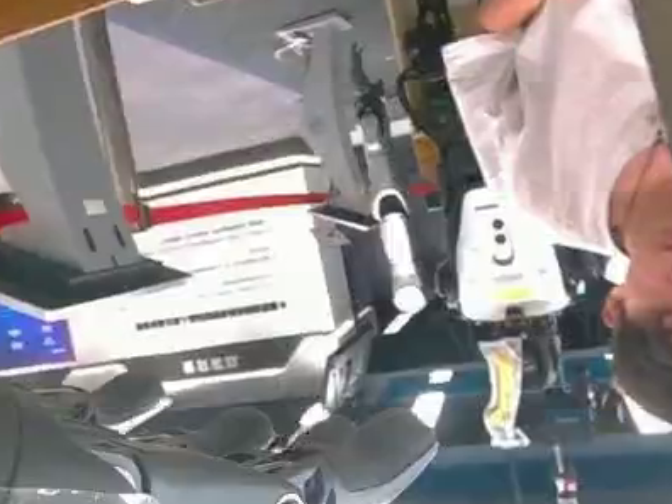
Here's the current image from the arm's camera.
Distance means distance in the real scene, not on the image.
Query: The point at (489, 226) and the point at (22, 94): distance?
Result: 1.25 m.
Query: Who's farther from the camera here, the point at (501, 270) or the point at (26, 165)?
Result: The point at (501, 270).
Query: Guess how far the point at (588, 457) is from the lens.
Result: 4.32 m.
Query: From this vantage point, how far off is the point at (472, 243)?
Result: 2.05 m.
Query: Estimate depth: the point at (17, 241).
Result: 1.33 m.
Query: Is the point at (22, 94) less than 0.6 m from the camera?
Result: No.
